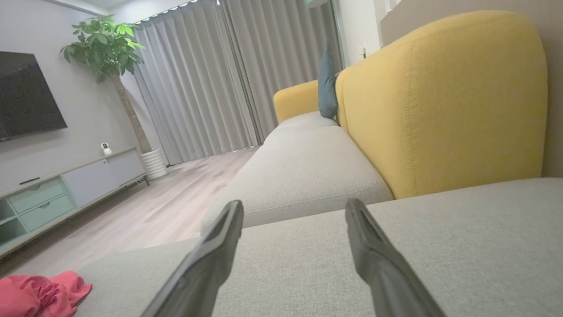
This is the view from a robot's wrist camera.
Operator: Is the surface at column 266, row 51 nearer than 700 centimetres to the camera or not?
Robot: Yes
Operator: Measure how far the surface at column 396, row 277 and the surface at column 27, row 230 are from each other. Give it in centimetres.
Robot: That's roughly 257.6 centimetres.
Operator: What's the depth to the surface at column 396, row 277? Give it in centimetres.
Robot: The camera is 6.7 centimetres from the surface at column 396, row 277.
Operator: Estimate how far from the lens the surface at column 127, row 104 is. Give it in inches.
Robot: Somewhere near 131.8 inches.
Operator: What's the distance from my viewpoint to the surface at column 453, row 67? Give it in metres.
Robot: That's 0.496 metres.
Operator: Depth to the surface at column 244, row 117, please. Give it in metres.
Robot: Roughly 3.866 metres from the viewpoint.
